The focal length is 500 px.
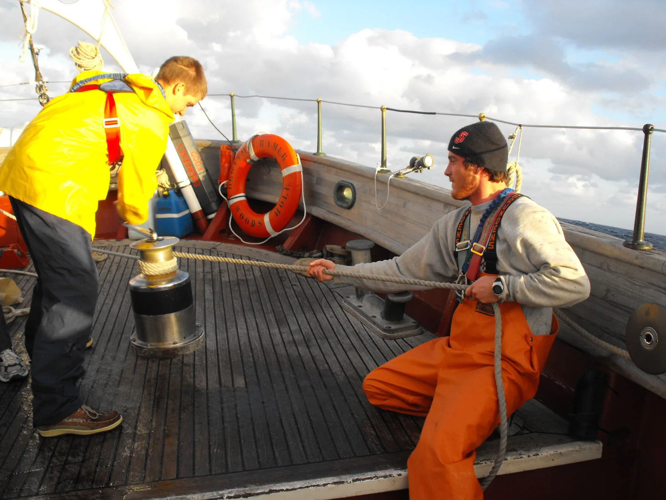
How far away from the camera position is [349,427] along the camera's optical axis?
7.16 ft

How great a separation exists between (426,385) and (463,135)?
3.50ft

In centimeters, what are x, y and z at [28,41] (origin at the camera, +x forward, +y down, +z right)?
(526, -219, -319)

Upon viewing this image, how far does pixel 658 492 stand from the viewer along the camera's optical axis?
1980mm

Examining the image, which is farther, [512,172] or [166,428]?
[512,172]

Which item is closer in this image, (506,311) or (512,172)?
(506,311)

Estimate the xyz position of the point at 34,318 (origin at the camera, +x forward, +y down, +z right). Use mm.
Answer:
(2291, 314, -1360)

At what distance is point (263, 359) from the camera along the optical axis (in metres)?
2.81

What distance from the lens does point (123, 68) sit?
6363mm

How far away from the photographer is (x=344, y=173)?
475 centimetres

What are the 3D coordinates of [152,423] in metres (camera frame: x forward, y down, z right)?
(2.21, 0.76, -0.80)

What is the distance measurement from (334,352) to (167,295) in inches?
39.0

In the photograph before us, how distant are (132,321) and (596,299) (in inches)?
106

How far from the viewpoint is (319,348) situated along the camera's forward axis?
295 centimetres

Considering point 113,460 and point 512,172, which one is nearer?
point 113,460

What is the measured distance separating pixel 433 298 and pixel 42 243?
2442 mm

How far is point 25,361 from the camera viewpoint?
2.75m

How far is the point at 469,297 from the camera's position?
1979mm

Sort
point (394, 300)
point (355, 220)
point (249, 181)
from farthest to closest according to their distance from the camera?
point (249, 181), point (355, 220), point (394, 300)

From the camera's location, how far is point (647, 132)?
6.66 feet

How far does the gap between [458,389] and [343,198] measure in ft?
10.4

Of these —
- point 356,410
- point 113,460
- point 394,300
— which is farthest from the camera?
point 394,300

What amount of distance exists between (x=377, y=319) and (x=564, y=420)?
4.25 ft
